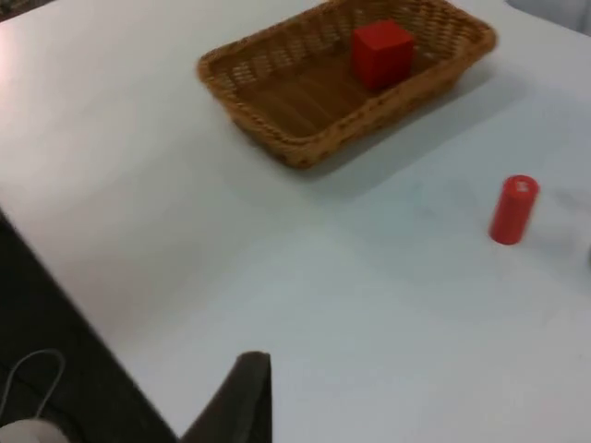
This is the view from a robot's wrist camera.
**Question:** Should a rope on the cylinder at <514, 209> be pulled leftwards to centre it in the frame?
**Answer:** yes

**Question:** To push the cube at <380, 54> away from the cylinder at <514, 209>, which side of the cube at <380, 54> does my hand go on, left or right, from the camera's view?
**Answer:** right

